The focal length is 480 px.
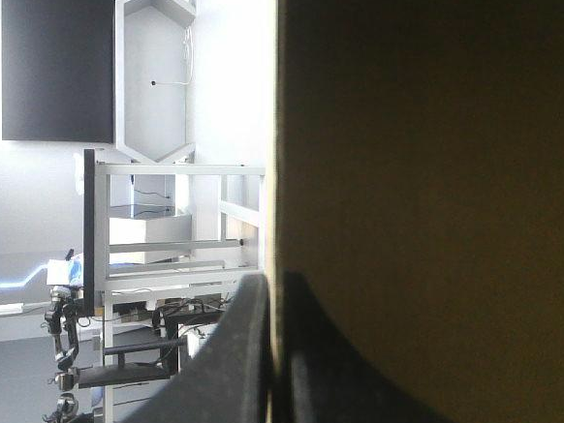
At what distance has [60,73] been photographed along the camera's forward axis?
4262mm

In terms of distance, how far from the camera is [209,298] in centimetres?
287.5

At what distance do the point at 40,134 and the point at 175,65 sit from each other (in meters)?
1.384

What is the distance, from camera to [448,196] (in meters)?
0.149

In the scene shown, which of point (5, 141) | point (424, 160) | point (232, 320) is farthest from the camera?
point (5, 141)

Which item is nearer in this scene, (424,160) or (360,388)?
(360,388)

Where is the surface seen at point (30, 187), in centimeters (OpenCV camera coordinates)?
(-224.8, -21.9, 426.0)

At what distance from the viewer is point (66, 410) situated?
2.602m

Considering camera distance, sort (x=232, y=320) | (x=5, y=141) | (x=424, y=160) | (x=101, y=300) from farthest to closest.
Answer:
(x=5, y=141)
(x=101, y=300)
(x=424, y=160)
(x=232, y=320)

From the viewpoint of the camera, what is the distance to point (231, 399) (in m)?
0.069

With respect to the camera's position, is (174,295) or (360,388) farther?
(174,295)

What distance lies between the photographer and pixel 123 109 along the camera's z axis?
439.7cm

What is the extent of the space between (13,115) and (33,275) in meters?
1.449

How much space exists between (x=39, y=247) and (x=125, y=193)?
3.522 ft

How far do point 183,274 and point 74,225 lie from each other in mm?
2191

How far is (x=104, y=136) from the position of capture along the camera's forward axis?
14.582 ft

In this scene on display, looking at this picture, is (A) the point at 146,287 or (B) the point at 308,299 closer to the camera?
(B) the point at 308,299

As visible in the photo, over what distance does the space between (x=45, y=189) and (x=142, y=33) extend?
1.691 m

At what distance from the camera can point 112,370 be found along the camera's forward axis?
2224 millimetres

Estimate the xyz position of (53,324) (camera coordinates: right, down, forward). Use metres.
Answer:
(-1.089, 0.539, 2.319)

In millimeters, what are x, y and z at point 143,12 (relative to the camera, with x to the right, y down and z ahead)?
(-1287, -1864, 4358)

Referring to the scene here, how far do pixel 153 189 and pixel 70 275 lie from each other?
292.7cm

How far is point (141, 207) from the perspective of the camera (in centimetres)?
510.0
